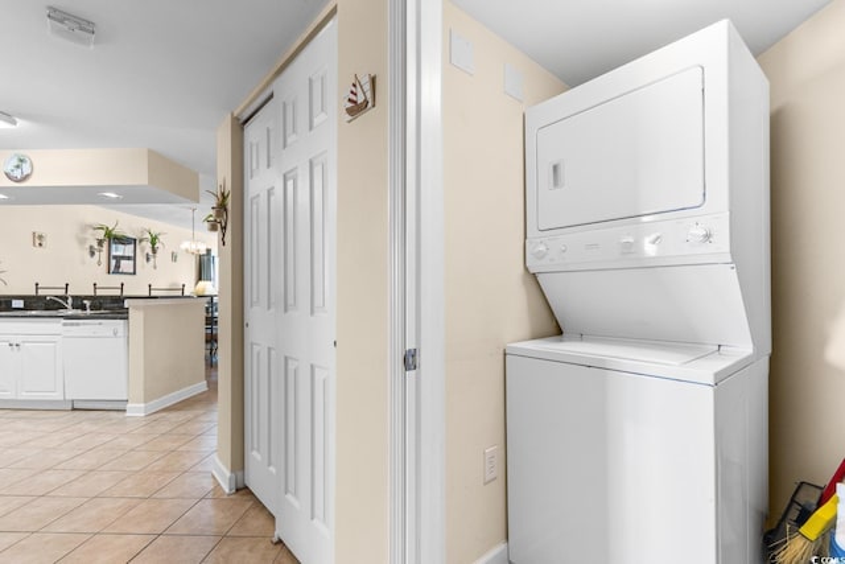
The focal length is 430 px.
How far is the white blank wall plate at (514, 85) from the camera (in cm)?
170.4
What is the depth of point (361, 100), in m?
1.305
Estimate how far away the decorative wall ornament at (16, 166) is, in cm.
358.0
